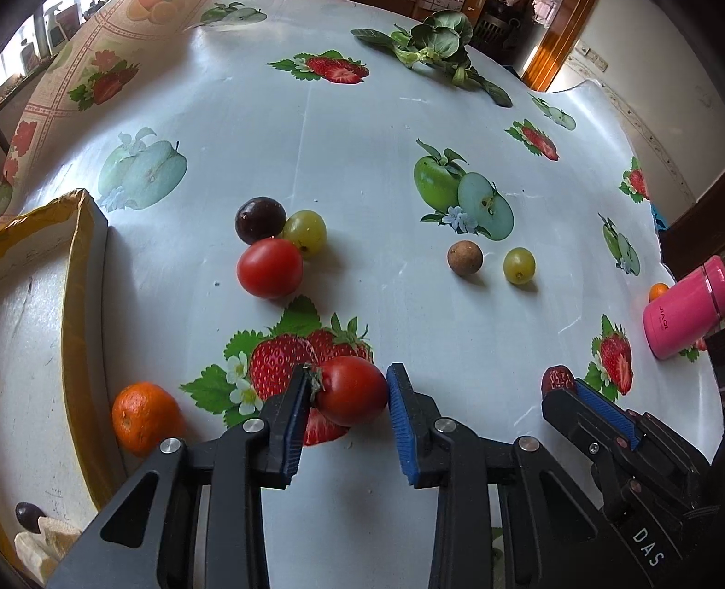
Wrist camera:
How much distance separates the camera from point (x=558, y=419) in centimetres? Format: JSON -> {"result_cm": 10.1}
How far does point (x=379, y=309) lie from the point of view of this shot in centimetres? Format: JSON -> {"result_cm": 15.3}
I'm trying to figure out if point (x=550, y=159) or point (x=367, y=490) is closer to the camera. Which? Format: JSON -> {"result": "point (x=367, y=490)"}
